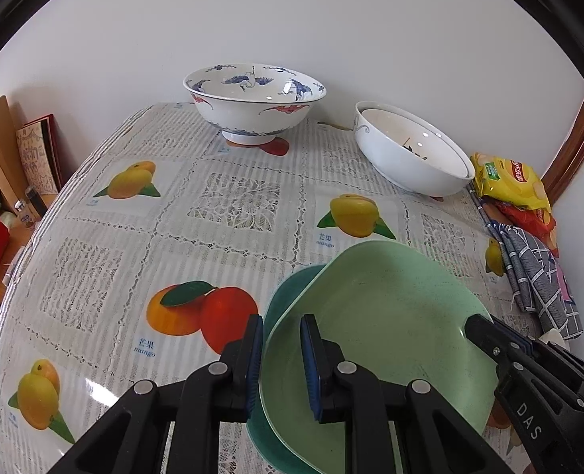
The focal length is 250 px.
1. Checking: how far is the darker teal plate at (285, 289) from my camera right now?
The darker teal plate at (285, 289) has a depth from the camera of 5.7 in.
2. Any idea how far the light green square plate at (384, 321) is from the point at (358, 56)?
A string stretched from the light green square plate at (384, 321) to the point at (358, 56) would measure 15.7 in.
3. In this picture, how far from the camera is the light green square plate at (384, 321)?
Along the camera's viewing axis, the light green square plate at (384, 321) is 5.8 in out.
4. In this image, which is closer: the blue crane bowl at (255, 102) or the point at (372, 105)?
Of the point at (372, 105) and the blue crane bowl at (255, 102), the one nearer the lens is the blue crane bowl at (255, 102).
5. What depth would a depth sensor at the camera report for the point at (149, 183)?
The distance from the camera to the point at (149, 183) comes out to 9.1 in.
